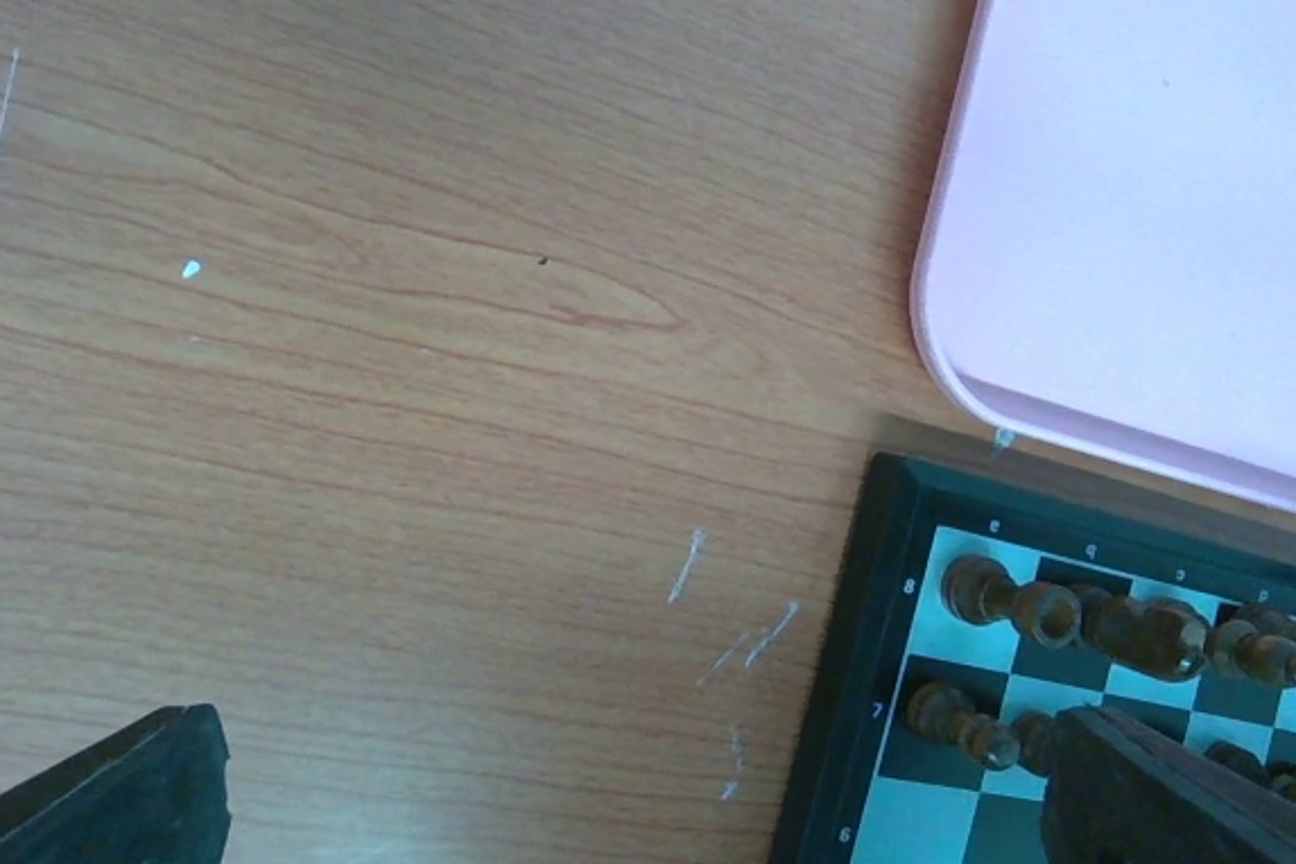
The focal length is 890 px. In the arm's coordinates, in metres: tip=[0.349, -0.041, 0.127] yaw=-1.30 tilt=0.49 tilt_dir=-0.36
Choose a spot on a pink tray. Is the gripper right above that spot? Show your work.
Pink tray: at (1138, 279)
Where the gripper would land: (489, 574)
Error right in the picture ≈ 0.182 m
Error up in the picture ≈ 0.073 m
Picture right, in the arm's axes = (cos(yaw), sin(yaw)) = (cos(-1.30), sin(-1.30)) = (0.267, -0.964)
Picture up, in the arm's axes = (-sin(yaw), cos(yaw)) = (0.964, 0.267)
Move = error right × picture right + error up × picture up = 0.182 × (0.267, -0.964) + 0.073 × (0.964, 0.267) = (0.119, -0.156) m
Target = tip + move = (0.349, -0.041) + (0.119, -0.156) = (0.468, -0.197) m
Distance to move = √(0.119² + (-0.156)²) = 0.196 m
Lined up (within 0.02 m)? 0.196 ≥ 0.02, so no
